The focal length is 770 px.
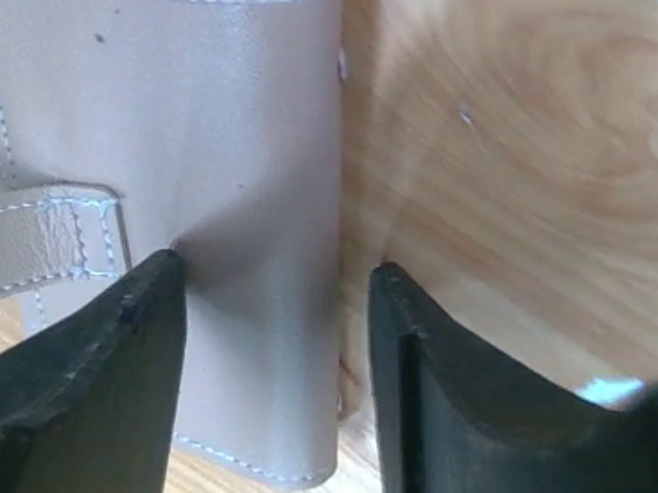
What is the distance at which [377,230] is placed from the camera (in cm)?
14.8

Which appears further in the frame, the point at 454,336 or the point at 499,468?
the point at 454,336

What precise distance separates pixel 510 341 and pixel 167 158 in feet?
0.240

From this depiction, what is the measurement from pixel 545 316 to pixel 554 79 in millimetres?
45

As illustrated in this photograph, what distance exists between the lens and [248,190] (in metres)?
0.133

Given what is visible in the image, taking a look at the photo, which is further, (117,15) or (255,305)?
(255,305)

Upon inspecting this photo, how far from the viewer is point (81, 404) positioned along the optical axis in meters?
0.093

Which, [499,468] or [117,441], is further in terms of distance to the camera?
[117,441]

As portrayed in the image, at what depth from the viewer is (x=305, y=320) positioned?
0.147 meters

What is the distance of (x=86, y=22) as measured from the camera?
0.418 ft

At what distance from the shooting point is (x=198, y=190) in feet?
0.450

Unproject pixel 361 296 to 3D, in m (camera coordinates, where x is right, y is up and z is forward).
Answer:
(0.006, -0.010, 0.157)

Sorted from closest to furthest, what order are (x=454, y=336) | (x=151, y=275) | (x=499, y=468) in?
(x=499, y=468) → (x=454, y=336) → (x=151, y=275)

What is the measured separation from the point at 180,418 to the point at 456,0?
106 millimetres

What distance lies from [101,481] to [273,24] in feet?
0.231

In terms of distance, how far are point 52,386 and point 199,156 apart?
0.181ft

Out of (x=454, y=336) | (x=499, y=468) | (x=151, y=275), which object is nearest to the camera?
(x=499, y=468)

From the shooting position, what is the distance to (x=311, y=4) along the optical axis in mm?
117

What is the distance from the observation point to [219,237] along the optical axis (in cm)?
14.1

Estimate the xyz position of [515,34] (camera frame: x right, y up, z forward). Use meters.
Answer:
(0.030, 0.034, 0.121)

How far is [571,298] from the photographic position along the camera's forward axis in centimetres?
14.1

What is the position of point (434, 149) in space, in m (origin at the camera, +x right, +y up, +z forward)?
(0.019, 0.017, 0.136)

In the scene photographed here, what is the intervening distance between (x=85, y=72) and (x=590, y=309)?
0.100 metres
